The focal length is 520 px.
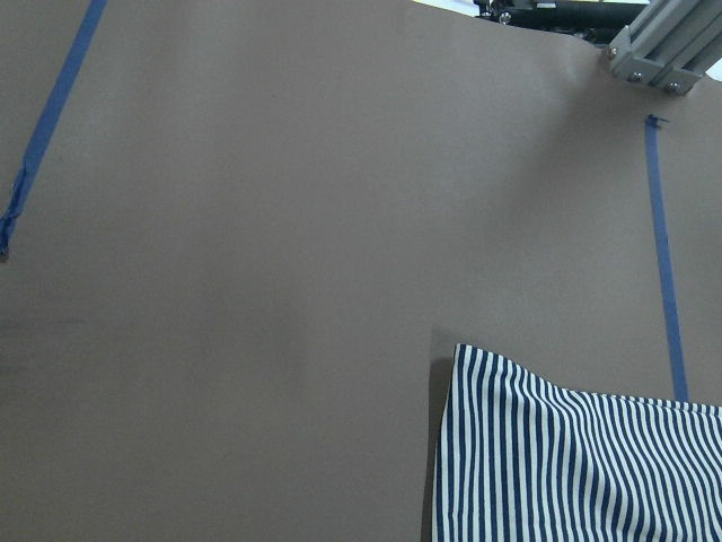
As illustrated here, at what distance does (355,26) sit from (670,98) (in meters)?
0.25

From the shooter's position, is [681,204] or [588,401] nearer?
[588,401]

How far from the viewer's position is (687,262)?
1.177 feet

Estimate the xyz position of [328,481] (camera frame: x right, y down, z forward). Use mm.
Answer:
(-16, 104, 263)

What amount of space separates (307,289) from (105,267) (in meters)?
0.11

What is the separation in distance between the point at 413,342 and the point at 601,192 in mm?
181

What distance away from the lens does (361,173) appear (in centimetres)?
33.1

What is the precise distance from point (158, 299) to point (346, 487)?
0.14 metres

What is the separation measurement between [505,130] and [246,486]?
11.06 inches

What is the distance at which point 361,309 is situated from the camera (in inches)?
11.78

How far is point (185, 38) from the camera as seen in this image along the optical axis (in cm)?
34.0

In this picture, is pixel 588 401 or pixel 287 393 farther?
pixel 588 401

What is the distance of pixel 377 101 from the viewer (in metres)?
0.35

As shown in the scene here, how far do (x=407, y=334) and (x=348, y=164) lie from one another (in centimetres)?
11.4

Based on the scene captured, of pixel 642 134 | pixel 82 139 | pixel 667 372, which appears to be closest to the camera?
pixel 82 139

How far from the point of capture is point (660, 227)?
36.5 cm

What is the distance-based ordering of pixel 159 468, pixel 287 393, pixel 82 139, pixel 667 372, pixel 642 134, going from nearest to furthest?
1. pixel 159 468
2. pixel 287 393
3. pixel 82 139
4. pixel 667 372
5. pixel 642 134

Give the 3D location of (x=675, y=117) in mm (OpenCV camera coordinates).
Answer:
(244, -121, 407)

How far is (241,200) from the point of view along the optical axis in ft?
1.01

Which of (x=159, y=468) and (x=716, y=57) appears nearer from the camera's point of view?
(x=159, y=468)

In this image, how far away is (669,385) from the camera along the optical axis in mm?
322

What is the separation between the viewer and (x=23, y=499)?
234mm

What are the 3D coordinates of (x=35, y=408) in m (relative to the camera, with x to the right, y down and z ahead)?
(-0.154, 0.063, 0.248)
